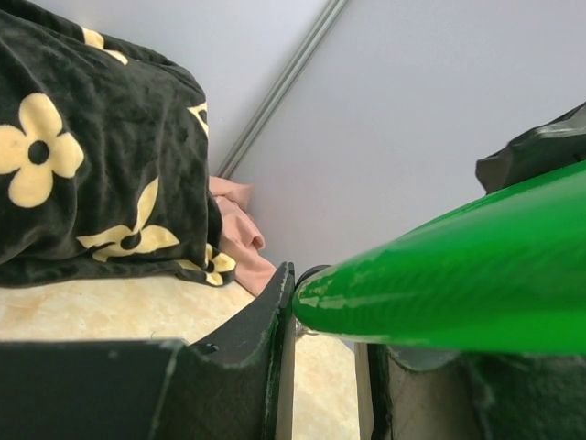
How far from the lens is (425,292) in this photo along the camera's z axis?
2.71 inches

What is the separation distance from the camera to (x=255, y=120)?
3.407 feet

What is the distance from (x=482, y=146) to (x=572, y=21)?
285 mm

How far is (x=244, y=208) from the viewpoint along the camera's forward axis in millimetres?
1031

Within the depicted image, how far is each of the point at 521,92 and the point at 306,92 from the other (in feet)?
1.608

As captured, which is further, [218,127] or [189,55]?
[218,127]

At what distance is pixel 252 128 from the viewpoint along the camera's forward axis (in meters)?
1.046

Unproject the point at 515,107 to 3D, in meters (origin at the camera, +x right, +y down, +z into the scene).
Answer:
(0.455, -0.230, 0.770)

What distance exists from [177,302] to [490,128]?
694 millimetres

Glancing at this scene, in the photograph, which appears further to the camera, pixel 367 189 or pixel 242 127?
pixel 242 127

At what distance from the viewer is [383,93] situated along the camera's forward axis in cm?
90.1

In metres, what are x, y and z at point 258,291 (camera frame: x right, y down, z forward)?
(-0.068, 0.144, 0.811)

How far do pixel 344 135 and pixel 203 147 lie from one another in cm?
39.3

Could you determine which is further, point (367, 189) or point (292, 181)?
point (292, 181)

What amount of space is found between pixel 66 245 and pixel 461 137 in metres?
0.741

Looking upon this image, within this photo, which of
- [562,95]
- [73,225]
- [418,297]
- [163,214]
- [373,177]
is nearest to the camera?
[418,297]

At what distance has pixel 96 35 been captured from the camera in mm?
621

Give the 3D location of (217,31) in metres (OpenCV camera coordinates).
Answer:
(-0.149, -0.374, 0.799)

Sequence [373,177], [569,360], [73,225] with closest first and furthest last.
[569,360] → [73,225] → [373,177]

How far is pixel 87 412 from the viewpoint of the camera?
0.035 metres

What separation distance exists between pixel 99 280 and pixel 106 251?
0.139 ft

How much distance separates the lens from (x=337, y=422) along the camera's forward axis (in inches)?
24.82

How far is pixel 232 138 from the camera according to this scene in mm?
1039
